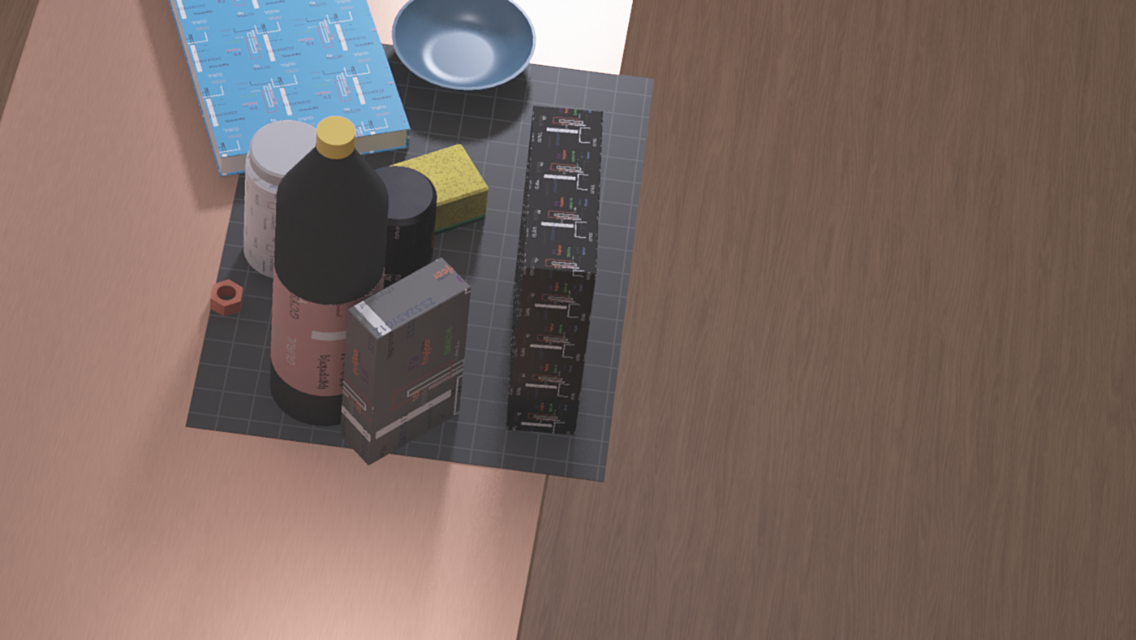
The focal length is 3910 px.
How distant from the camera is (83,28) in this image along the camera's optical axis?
3462mm

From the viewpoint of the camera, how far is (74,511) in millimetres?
3125

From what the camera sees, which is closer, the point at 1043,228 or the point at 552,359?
the point at 552,359

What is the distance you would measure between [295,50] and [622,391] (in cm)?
83.5

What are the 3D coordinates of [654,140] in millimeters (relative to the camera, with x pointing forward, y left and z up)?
(4379, -97, 201)

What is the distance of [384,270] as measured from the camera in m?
3.110

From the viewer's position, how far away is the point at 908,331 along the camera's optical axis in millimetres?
4230

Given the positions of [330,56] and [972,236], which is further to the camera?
[972,236]

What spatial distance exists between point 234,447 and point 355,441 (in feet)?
0.322

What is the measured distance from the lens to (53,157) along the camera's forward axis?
3363mm

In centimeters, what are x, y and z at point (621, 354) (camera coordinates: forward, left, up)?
(417.8, -5.8, -3.7)

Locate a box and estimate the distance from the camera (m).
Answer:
(404,361), 3.101 m

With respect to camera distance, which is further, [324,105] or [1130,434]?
[1130,434]

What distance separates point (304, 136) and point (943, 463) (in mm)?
1128

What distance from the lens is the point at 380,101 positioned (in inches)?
133.86

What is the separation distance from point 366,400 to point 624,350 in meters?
1.086

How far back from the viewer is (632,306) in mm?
4222

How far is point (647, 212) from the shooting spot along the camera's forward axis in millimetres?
4310
